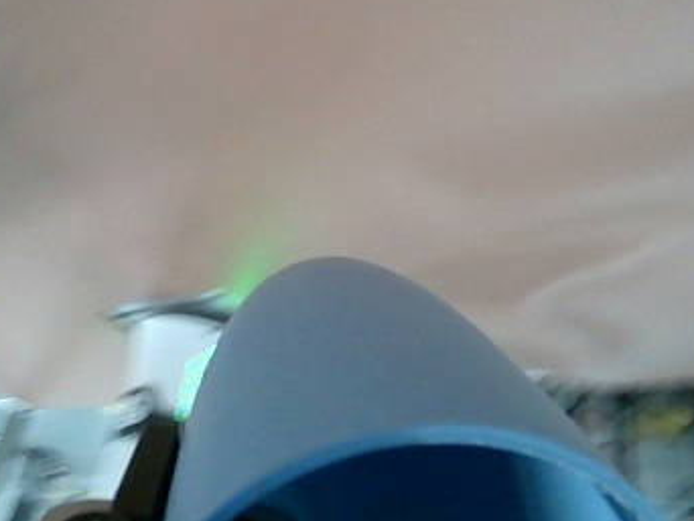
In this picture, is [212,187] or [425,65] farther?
[212,187]

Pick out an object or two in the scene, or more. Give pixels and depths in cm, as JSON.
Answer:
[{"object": "cup", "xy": [366, 396], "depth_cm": 12.4}]

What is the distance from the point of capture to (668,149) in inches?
21.01

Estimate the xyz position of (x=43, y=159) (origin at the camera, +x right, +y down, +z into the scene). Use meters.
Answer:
(-0.271, -0.090, 0.669)

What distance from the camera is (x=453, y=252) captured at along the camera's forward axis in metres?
0.691

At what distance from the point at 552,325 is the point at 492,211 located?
0.630ft

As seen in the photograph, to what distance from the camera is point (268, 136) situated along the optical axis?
0.590 metres

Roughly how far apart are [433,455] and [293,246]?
535 millimetres

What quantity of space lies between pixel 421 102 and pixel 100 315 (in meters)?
0.589

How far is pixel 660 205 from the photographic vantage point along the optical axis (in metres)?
0.587

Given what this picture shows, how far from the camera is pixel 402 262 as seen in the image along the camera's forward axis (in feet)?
2.361

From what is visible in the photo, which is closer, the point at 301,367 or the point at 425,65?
the point at 301,367

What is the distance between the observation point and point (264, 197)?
66.6cm

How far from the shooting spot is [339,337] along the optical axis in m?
0.150

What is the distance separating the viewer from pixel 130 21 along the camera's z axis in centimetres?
50.1

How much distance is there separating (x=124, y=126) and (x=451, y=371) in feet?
1.725

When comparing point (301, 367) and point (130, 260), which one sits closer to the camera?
point (301, 367)

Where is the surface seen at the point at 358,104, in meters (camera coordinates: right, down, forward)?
(0.007, -0.108, 0.541)
